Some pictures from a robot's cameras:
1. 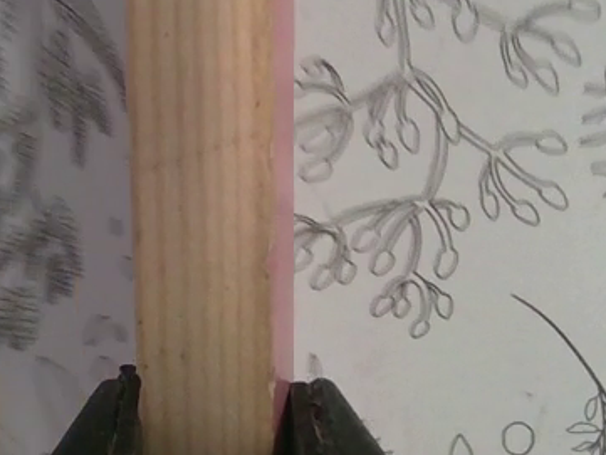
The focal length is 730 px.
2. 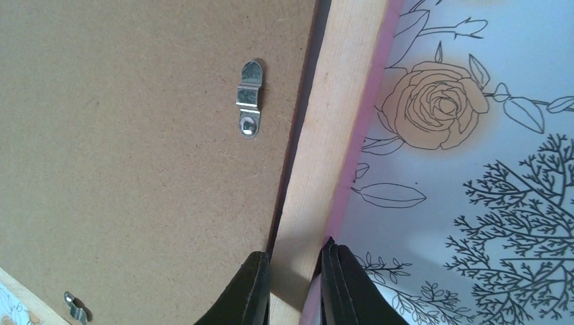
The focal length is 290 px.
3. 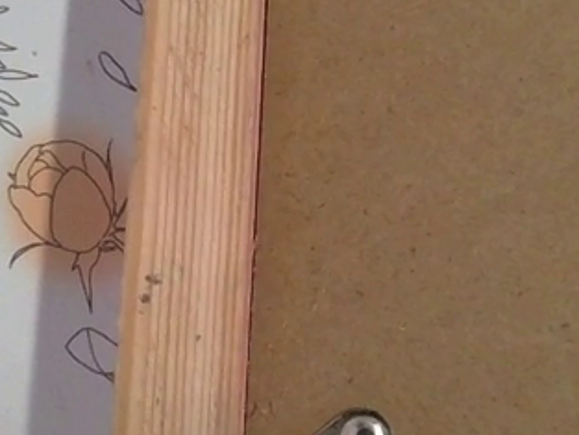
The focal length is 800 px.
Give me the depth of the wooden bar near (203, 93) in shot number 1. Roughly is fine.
Around 8 centimeters

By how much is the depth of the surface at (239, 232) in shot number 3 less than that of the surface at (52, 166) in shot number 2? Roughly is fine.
7 centimeters

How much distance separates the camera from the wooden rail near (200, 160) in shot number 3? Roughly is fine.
Around 10 centimeters

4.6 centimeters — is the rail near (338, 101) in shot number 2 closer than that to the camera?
No

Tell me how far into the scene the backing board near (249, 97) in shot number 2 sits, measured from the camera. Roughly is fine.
Around 11 centimeters

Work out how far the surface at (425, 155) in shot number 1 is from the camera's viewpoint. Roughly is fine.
Around 13 centimeters

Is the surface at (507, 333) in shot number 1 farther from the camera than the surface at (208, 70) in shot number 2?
Yes

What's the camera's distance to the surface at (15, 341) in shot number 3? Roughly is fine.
Around 12 centimeters

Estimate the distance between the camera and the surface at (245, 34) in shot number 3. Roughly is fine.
Around 11 centimeters

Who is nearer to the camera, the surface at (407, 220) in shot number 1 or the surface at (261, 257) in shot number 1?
The surface at (261, 257) in shot number 1

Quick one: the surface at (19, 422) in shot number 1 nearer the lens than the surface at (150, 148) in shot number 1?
No

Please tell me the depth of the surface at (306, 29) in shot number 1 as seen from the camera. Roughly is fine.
Around 13 centimeters

